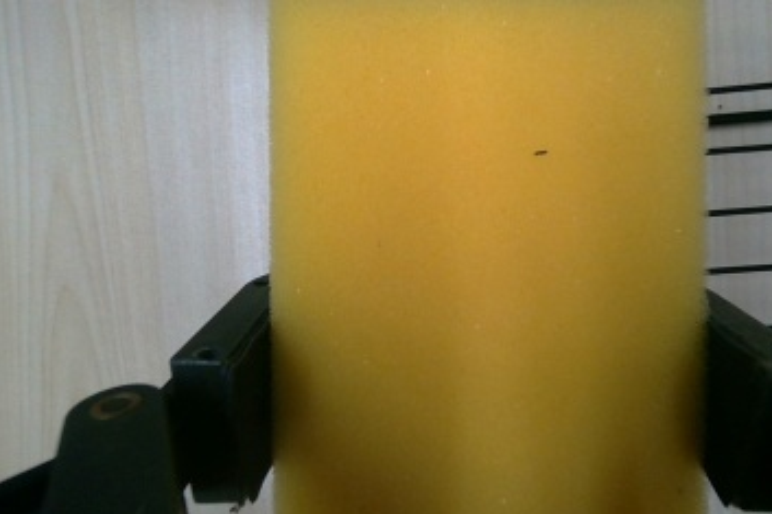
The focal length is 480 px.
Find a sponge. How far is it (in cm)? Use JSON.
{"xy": [486, 252], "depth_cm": 6.1}
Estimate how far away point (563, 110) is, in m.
0.061
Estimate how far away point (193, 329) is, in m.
0.182
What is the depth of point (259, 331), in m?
0.072
